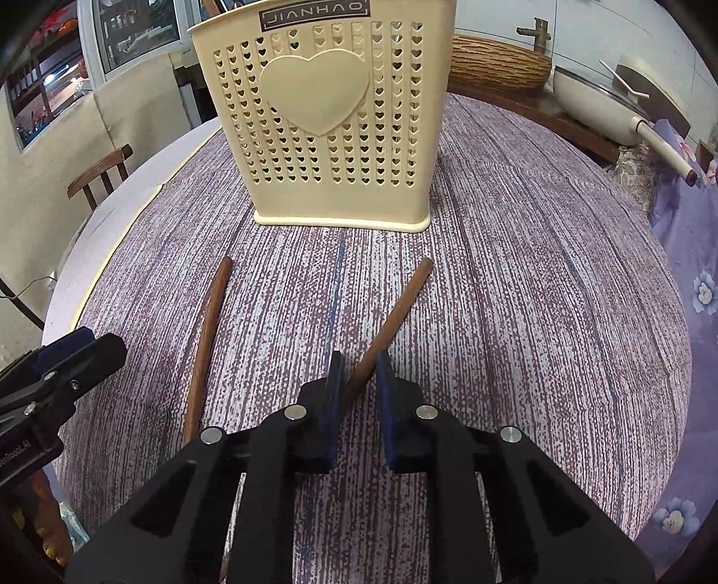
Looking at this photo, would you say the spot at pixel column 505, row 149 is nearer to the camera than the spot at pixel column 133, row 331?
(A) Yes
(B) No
(B) No
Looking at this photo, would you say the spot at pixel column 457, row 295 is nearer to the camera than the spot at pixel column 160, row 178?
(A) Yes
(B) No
(A) Yes
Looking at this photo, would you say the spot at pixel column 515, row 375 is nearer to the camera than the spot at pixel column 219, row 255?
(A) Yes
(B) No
(A) Yes
